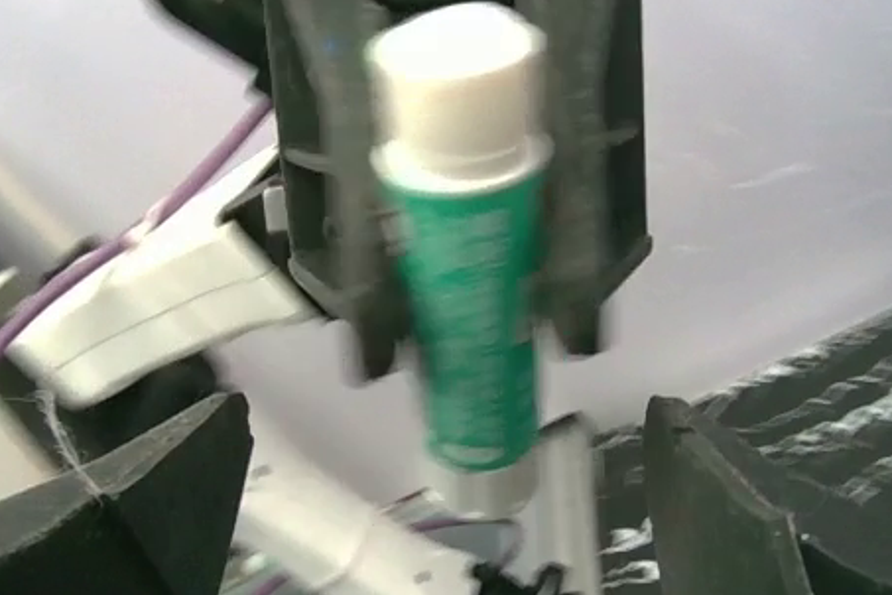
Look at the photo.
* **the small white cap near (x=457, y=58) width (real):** 0.8 in
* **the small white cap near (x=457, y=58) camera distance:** 3.9 in
